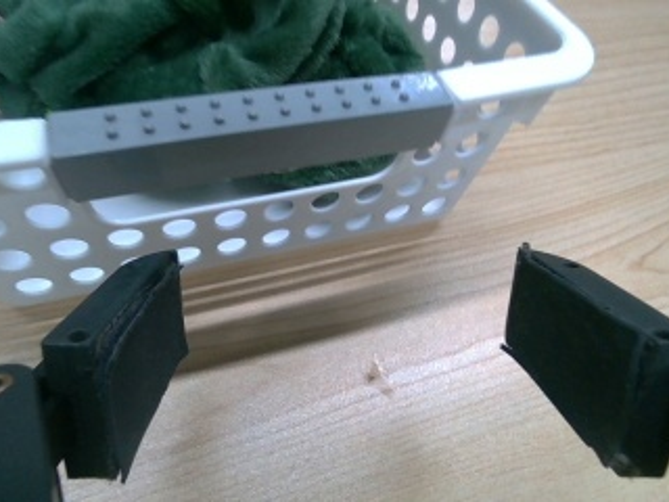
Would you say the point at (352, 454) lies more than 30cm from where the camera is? no
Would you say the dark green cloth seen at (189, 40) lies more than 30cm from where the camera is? no
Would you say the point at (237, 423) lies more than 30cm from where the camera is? no
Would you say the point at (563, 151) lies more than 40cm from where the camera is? no
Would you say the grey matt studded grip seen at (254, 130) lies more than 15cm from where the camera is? no
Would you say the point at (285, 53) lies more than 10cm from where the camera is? yes
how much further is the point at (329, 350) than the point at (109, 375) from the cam ~7.9cm
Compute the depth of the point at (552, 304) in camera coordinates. ~8.7cm
